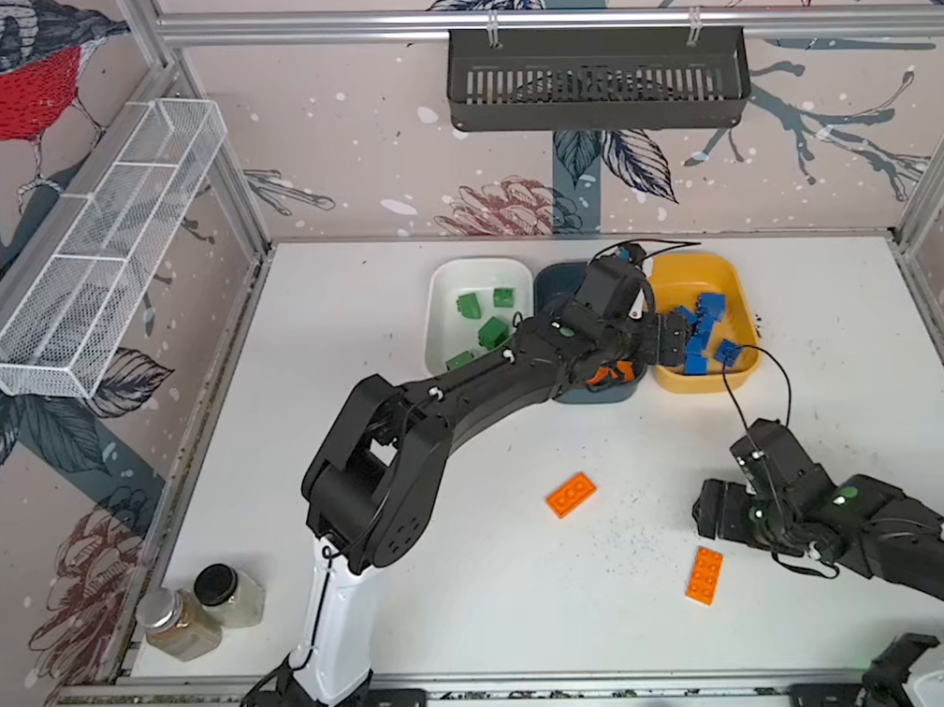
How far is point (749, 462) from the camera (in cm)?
69.7
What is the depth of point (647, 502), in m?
0.920
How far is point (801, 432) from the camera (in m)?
0.982
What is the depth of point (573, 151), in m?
1.148
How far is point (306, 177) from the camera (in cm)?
118.0
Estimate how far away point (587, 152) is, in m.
1.152
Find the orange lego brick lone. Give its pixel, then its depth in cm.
(707, 566), 85.6 cm
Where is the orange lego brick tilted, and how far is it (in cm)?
(577, 490), 92.0 cm
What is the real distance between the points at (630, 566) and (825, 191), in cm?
74.3
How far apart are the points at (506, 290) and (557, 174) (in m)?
0.228
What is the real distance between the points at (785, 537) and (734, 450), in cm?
9.9
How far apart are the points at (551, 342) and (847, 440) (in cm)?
53.5
